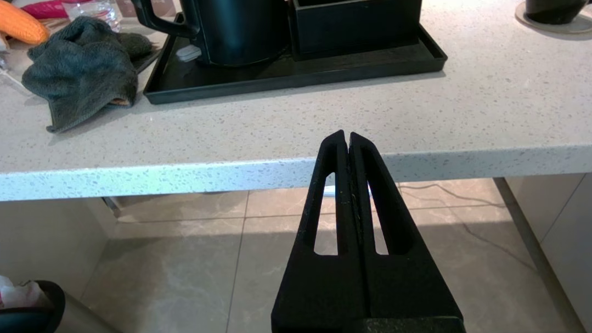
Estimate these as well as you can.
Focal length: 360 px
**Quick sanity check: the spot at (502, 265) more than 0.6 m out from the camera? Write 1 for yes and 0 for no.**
1

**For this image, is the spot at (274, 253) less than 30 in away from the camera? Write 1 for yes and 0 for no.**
0

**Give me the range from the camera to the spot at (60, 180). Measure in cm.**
36.8 cm.

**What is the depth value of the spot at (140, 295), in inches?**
49.7 in.

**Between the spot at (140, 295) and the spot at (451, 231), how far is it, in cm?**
112.2 cm.

